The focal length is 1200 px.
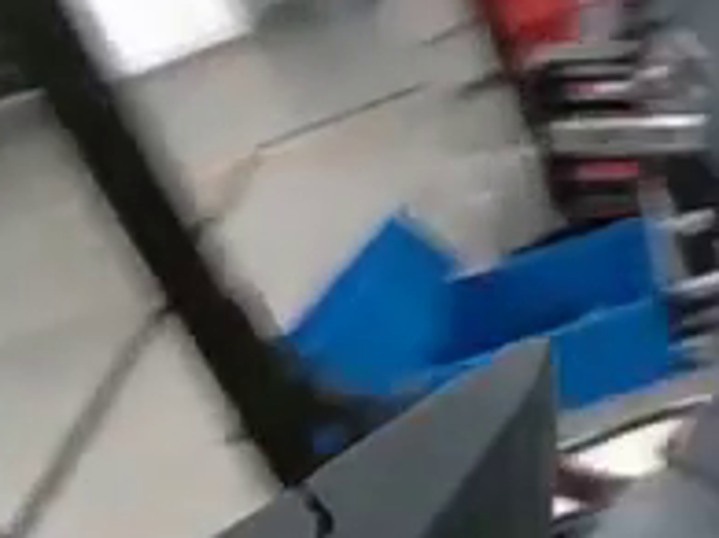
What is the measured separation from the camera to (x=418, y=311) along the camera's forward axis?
2.664 meters

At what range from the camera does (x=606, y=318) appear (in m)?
2.460

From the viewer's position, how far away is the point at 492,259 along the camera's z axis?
3.064 m

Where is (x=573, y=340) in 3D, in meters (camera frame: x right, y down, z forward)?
(0.450, 0.152, 2.493)

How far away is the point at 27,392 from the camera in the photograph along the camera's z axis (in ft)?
13.347

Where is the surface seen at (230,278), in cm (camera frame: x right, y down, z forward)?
(-7.1, 0.4, 75.9)

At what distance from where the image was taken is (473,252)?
10.583ft

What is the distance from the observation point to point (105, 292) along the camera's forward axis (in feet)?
14.965

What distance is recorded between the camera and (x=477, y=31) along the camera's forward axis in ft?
9.055

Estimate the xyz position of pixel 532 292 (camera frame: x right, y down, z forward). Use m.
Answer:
(0.404, 0.056, 2.755)

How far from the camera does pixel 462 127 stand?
298.9 centimetres

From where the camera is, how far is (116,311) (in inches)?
170.47
